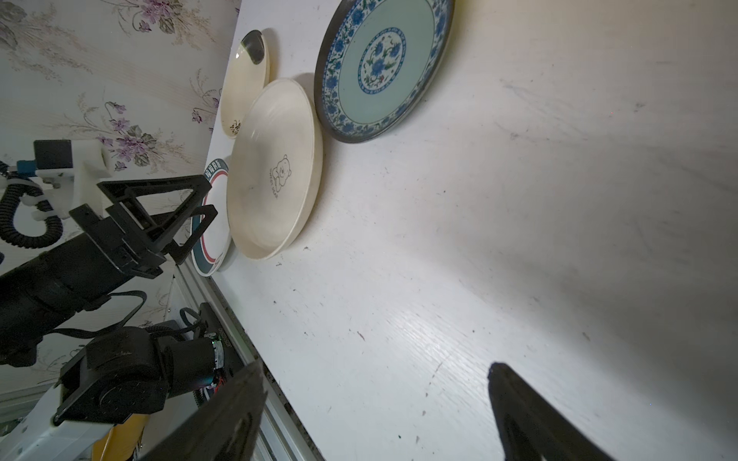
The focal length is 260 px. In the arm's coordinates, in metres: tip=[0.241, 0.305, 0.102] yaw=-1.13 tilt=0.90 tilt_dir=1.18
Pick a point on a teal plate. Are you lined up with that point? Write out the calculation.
Teal plate: pixel (383, 68)
Going straight down, the gripper lands at: (466, 330)
Error right in the picture ≈ -0.058 m
Error up in the picture ≈ 0.200 m
Picture right, in the arm's axes = (cos(yaw), sin(yaw)) = (cos(-1.13), sin(-1.13)) = (0.427, -0.904)
Picture up, in the arm's axes = (-sin(yaw), cos(yaw)) = (0.904, 0.427)
Move = error right × picture right + error up × picture up = -0.058 × (0.427, -0.904) + 0.200 × (0.904, 0.427) = (0.156, 0.138) m
Target = tip + move = (0.241, 0.305) + (0.156, 0.138) = (0.397, 0.443) m
Distance to move = √(0.156² + 0.138²) = 0.208 m
Lined up (within 0.02 m)? 0.208 ≥ 0.02, so no
